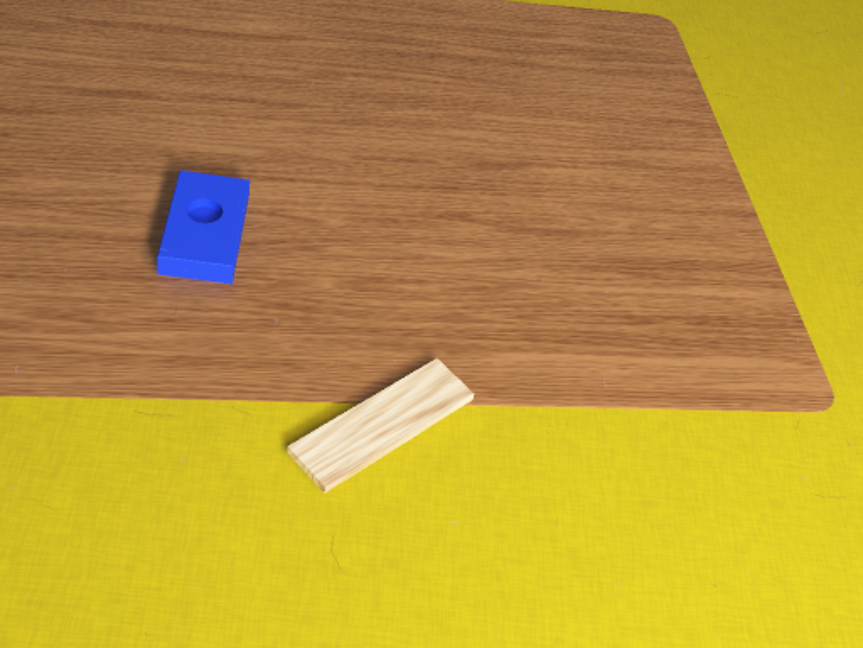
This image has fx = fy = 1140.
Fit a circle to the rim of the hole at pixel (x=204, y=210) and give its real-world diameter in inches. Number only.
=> 0.8
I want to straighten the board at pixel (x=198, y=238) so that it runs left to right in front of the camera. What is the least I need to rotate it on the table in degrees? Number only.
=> 89
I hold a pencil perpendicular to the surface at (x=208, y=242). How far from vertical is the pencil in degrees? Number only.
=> 0
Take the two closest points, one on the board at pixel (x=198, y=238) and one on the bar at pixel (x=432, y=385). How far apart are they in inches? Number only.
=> 4.1
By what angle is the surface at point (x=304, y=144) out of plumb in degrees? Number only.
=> 90
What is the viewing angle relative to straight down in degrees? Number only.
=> 43
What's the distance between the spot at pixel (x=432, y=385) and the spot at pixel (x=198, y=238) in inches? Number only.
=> 6.0
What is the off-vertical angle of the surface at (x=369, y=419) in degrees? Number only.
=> 90
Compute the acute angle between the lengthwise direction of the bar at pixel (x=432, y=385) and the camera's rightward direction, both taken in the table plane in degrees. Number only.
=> 42
